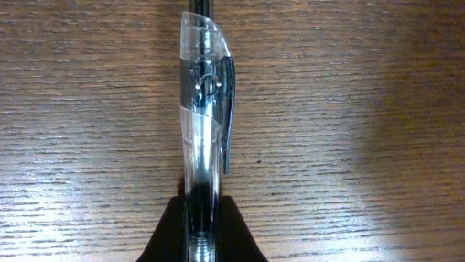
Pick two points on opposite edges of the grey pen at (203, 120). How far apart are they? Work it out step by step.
True size ≈ 1.4 cm
Endpoints: (181, 120), (232, 120)
Size in pixels = 232 − 181 = 51 px
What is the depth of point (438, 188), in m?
0.098
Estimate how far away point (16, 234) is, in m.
0.101
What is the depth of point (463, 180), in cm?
9.7
